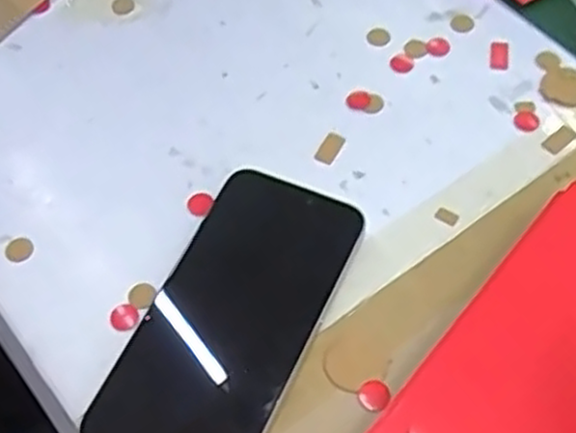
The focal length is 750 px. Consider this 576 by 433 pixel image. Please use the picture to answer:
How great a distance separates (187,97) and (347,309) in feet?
0.53

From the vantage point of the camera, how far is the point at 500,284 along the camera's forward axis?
335mm

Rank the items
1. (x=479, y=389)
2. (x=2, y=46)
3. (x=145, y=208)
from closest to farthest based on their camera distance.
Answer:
(x=479, y=389), (x=145, y=208), (x=2, y=46)

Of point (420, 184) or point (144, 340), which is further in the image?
point (420, 184)

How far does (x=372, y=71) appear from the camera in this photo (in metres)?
0.44

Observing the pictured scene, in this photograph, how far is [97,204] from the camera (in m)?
0.40

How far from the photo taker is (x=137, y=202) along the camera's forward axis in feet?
1.30

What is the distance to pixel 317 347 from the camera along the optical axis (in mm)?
342

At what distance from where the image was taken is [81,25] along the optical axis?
47.3 centimetres

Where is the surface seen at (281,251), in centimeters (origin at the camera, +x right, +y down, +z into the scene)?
(-0.3, 1.7, 35.6)

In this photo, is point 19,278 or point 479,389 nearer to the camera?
point 479,389

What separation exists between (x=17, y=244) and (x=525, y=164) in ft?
0.88

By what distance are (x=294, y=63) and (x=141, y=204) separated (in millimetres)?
125

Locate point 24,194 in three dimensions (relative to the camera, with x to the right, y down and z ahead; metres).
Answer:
(-0.139, -0.011, 0.397)

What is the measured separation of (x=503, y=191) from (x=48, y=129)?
0.25 metres

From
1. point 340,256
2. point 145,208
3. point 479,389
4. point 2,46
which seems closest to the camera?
point 479,389

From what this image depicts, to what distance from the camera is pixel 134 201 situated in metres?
0.40

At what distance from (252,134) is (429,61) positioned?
0.381 feet

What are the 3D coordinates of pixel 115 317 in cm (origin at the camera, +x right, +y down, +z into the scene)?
(-8.3, 4.8, 35.6)

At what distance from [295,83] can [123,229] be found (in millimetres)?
130

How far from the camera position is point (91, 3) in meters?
0.48

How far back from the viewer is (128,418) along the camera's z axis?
31.6cm

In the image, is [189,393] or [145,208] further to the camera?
[145,208]
